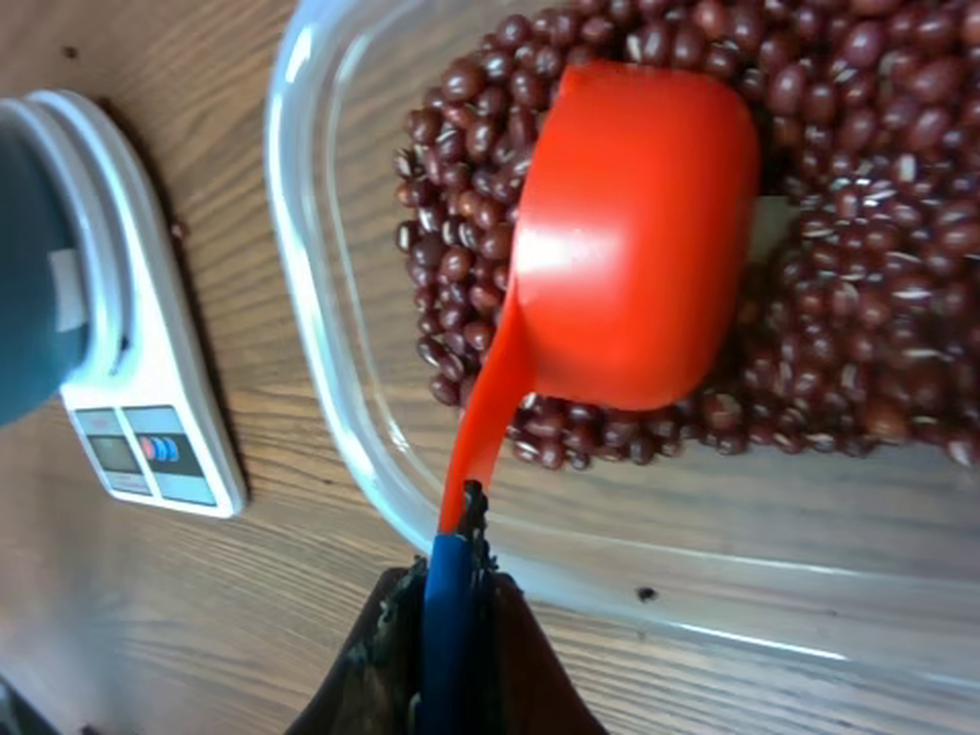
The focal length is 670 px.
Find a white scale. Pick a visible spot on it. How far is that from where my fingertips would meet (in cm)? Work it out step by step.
Where the fingertips would meet: at (466, 607), depth ≈ 9.5 cm
White scale: at (139, 399), depth ≈ 33.1 cm
Ahead = object depth − fingertip depth = 33.1 − 9.5 = 23.6 cm
Right of the fingertips ≈ -16.4 cm
Down from the fingertips ≈ -1.7 cm
Distance = √(ahead² + right² + down²) = √(23.6² + (-16.4)² + (-1.7)²) = 28.8 cm
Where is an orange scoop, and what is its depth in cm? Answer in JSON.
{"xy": [644, 174], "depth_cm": 10.5}
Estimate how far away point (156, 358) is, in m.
0.308
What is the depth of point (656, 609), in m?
0.191
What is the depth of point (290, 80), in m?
0.122
